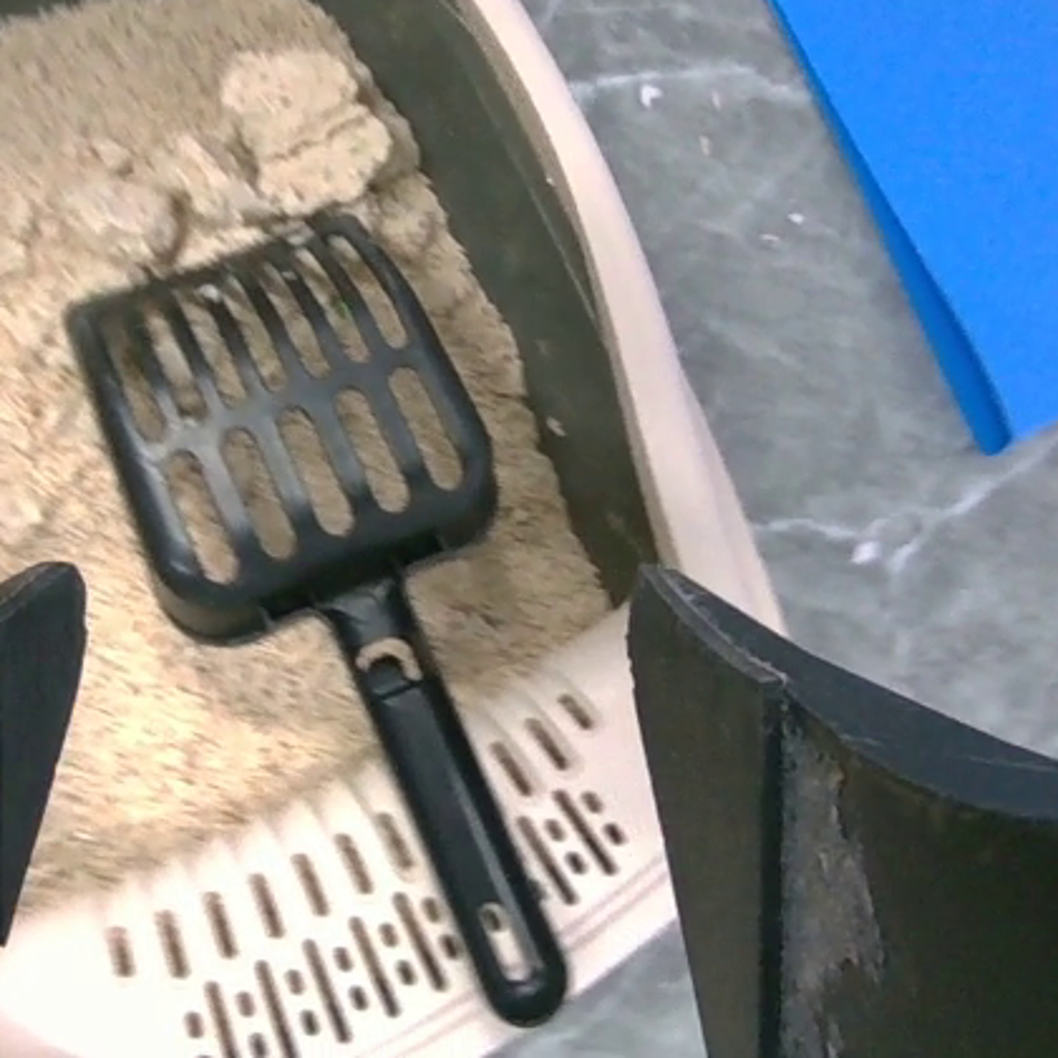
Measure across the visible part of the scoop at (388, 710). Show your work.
True size ≈ 20.9 cm
Opposite edges: (235, 256), (486, 998)
Size in the image = sqrt((486 - 235)^2 + (998 - 256)^2) = 783 px
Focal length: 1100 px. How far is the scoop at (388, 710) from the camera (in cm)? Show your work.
Depth = focal length * true size / size in the image = 1100 * 20.9 / 783 = 29.4 cm
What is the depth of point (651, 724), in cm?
13.1
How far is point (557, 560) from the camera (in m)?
0.369
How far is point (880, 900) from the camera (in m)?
0.071
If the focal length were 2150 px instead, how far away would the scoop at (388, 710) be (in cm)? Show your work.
Depth = focal length * true size / size in the image = 2150 * 20.9 / 783 = 57.4 cm
